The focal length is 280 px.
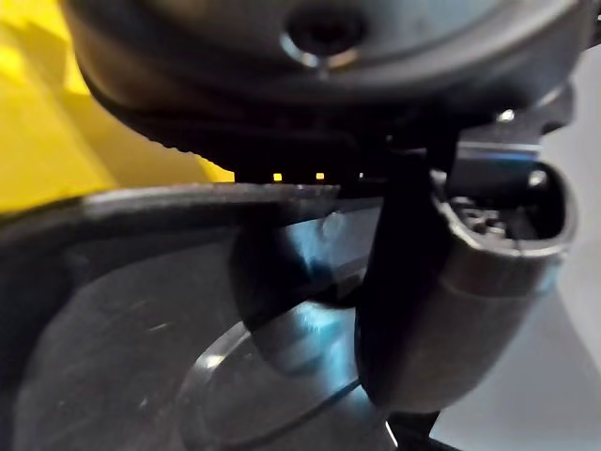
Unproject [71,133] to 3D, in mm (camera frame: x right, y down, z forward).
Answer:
(-118, -53, 136)

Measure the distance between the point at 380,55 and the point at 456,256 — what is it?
0.033 meters

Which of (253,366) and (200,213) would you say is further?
(253,366)

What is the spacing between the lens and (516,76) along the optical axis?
0.045 m

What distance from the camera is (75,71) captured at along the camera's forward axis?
0.137m

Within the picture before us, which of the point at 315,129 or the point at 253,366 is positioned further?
the point at 253,366

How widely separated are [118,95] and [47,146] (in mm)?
117

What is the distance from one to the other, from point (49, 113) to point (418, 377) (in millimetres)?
187

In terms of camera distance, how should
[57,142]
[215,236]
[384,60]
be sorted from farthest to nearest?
[57,142] > [215,236] > [384,60]

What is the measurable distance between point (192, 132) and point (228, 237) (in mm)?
24

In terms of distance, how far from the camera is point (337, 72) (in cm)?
4.4

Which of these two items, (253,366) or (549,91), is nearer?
(549,91)

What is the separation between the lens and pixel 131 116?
0.188 ft

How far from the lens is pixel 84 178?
5.50 inches

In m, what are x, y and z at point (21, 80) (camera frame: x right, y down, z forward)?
(-0.132, -0.073, 0.122)

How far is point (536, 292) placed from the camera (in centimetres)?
4.9

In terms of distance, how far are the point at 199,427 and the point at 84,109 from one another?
6.23 inches

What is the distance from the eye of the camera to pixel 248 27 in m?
0.040

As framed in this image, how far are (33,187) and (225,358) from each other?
0.123 metres

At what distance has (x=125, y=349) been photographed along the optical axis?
6.4 cm

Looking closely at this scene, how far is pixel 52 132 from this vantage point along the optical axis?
131mm

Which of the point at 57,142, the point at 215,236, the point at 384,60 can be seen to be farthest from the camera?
the point at 57,142

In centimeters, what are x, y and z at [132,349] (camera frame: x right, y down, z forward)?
(-4.2, 2.5, 6.5)
